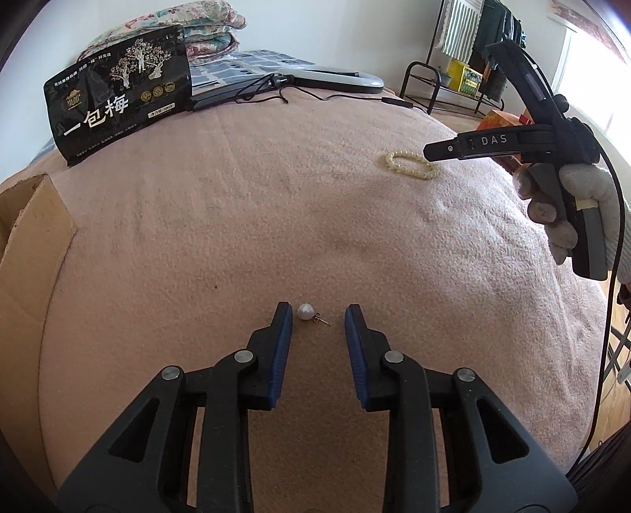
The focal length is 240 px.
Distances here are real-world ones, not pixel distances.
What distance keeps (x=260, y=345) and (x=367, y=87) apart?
520mm

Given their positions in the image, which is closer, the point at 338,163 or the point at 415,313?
the point at 415,313

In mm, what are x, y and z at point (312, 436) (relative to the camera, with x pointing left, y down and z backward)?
(2, 86, -87)

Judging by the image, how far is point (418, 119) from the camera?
369 mm

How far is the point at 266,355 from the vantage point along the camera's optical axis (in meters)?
0.074

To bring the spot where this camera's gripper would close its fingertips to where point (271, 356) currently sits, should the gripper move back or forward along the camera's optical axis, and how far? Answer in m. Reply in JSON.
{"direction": "back", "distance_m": 0.057}

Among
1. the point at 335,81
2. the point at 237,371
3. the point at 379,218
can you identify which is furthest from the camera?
the point at 335,81

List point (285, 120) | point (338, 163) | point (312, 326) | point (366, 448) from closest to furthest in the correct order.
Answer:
1. point (366, 448)
2. point (312, 326)
3. point (338, 163)
4. point (285, 120)

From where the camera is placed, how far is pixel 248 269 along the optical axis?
0.140 metres

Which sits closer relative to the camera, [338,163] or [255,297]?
[255,297]

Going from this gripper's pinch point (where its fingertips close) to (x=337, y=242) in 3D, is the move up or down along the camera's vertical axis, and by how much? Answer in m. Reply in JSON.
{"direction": "up", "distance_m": 0.039}

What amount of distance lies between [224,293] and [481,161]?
39.5 centimetres

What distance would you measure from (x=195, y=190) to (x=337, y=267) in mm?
131

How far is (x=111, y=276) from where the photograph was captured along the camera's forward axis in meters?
0.121

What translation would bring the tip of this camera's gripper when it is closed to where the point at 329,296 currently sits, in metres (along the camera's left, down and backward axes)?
(-0.008, -0.008, -0.005)

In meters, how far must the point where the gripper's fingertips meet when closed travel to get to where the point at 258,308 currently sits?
0.031

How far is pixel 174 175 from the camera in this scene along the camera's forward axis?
0.191m

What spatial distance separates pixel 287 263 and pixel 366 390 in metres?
0.097

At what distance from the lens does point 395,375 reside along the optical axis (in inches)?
2.48

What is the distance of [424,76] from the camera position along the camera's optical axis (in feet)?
4.972

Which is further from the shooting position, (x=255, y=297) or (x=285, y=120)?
(x=285, y=120)

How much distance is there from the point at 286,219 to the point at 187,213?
0.249ft

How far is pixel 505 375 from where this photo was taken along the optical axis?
0.108m

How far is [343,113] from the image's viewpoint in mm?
327

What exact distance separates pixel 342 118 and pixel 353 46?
169.2 cm

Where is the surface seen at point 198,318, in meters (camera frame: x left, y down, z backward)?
(0.064, 0.037, -0.117)

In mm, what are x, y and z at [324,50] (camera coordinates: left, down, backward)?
(-56, -1401, -1299)
